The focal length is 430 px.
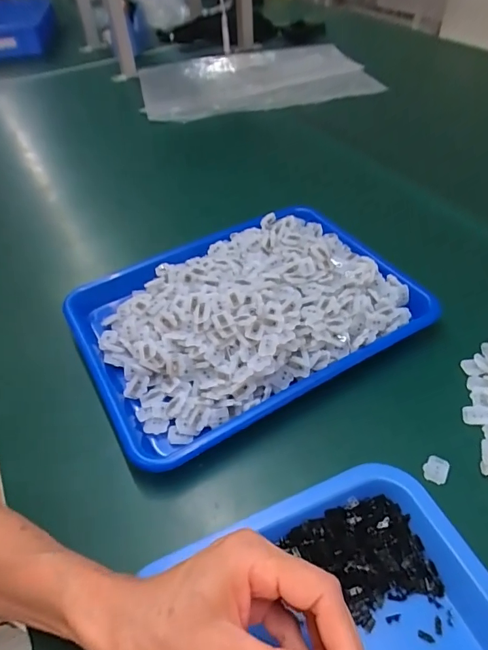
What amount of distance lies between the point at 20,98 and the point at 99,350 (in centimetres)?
104.2

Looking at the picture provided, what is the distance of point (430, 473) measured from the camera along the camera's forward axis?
13.45 inches

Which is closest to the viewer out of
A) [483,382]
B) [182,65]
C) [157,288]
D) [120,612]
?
[120,612]

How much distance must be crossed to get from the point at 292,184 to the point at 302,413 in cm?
88.7

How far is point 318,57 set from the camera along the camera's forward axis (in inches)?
38.41

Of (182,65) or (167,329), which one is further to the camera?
(182,65)

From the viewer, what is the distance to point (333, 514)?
314 millimetres

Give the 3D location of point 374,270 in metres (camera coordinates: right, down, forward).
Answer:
(0.138, -0.058, 0.455)

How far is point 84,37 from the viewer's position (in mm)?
1339

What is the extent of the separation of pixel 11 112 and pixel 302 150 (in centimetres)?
84.0

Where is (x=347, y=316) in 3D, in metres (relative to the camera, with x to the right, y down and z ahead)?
(0.101, -0.009, 0.422)

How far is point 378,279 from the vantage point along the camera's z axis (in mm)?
457

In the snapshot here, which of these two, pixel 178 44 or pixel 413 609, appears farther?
pixel 178 44

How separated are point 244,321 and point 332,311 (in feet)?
0.296

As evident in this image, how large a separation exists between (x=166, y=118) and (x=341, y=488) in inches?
31.27

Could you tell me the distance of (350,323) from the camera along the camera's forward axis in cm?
41.9

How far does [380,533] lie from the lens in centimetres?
30.7

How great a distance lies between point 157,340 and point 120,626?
24.1 cm

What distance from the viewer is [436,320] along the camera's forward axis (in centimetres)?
41.9

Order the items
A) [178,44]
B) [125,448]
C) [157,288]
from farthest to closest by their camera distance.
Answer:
[178,44] > [157,288] > [125,448]

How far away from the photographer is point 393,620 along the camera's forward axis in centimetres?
27.7

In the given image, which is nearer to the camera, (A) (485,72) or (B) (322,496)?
(B) (322,496)

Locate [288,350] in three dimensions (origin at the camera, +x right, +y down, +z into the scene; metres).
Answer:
(0.040, 0.022, 0.384)
